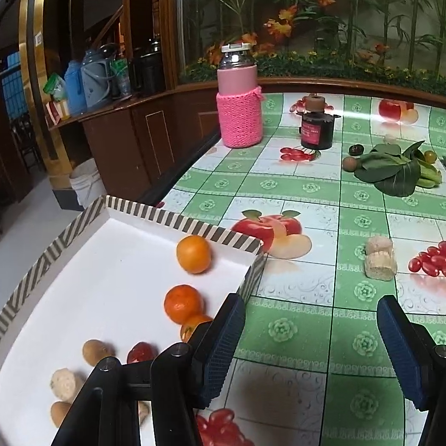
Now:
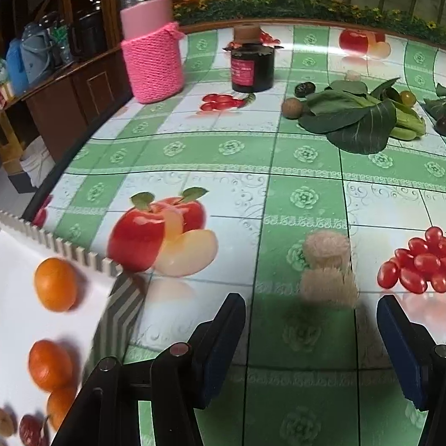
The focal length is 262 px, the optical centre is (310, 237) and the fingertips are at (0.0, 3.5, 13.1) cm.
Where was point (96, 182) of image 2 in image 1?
[206, 199]
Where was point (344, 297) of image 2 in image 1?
[389, 274]
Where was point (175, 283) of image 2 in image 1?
[285, 262]
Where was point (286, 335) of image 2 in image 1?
[356, 292]
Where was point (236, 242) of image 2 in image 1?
[323, 243]
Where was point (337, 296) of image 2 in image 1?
[385, 273]
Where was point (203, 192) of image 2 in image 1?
[297, 214]
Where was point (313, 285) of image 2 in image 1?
[371, 266]
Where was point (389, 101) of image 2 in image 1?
[416, 160]
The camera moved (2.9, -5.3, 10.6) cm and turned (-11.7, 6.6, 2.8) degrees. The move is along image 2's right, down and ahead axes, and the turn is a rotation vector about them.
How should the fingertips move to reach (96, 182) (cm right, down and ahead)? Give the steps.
In image 1: (206, 199)
Lens distortion: too large to triangulate
Depth: about 18.4 cm
Right of the camera: about -20.5 cm
Down from the camera: about -5.3 cm
From the fingertips = (right, down, depth) - fingertips = (-20.5, -5.3, 18.4) - (0.0, 3.5, 13.1) = (-20.5, -8.8, 5.3) cm
Between the fingers? no
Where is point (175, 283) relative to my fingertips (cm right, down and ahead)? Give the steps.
In image 1: (285, 262)
Lens distortion: too large to triangulate
Depth: about 14.3 cm
Right of the camera: about -8.2 cm
Down from the camera: about 2.8 cm
From the fingertips = (right, down, depth) - fingertips = (-8.2, 2.8, 14.3) - (0.0, 3.5, 13.1) = (-8.2, -0.7, 1.2) cm
Between the fingers? no
